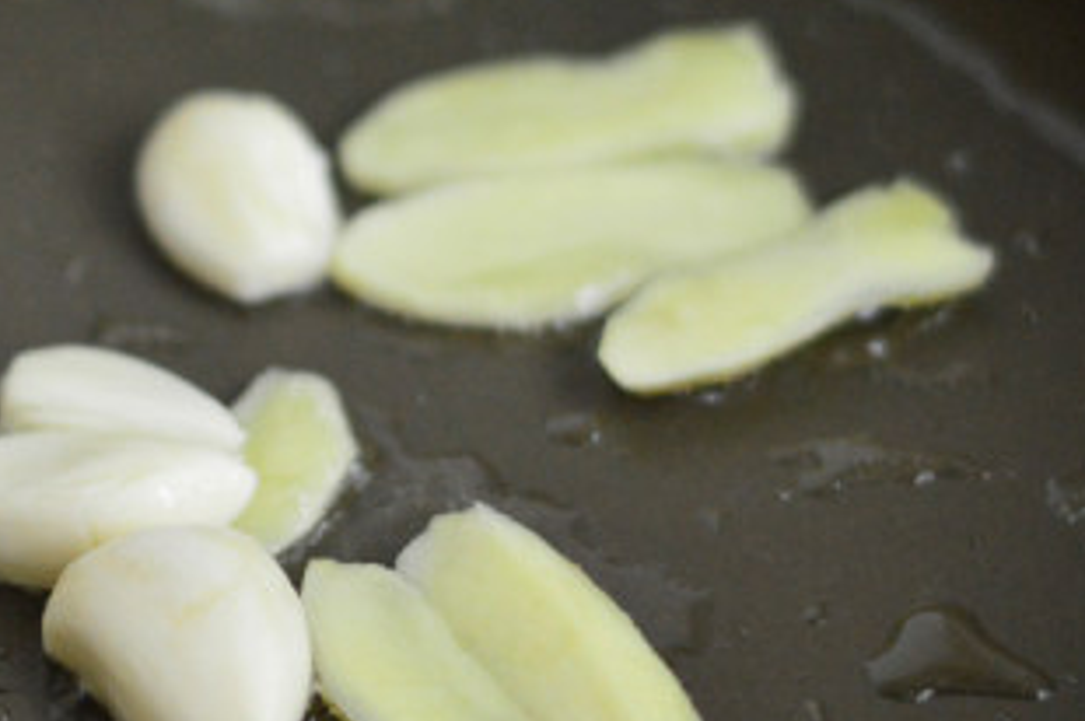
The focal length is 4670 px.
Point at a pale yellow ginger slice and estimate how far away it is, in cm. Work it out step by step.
Pixel: (558, 239)
Opposite edges: (334, 274), (803, 197)
Size in pixels = sqrt((803 - 334)^2 + (274 - 197)^2) = 475 px
Real size ≈ 4.1 cm
Depth = focal length * real size / size in pixels = 4670 * 4.1 / 475 = 40.3 cm
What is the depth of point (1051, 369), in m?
0.394
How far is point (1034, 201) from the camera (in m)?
0.410
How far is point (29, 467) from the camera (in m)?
0.375
